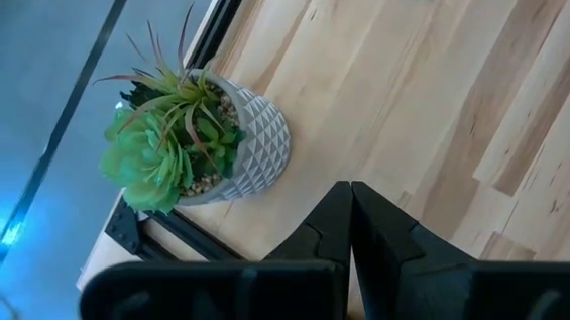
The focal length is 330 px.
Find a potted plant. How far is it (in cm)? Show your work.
Location: (203, 146)
Opposite edges: (118, 184), (233, 82)
Apparent span = √((233 − 118)² + (184 − 82)²) = 154 px
Actual span ≈ 13.8 cm
Depth = focal length × actual span ÷ apparent span = 330 × 13.8 ÷ 154 = 29.6 cm
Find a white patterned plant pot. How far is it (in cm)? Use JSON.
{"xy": [265, 146], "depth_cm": 33.2}
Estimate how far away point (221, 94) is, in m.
0.31
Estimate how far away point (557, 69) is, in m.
0.34
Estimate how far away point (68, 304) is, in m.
1.76
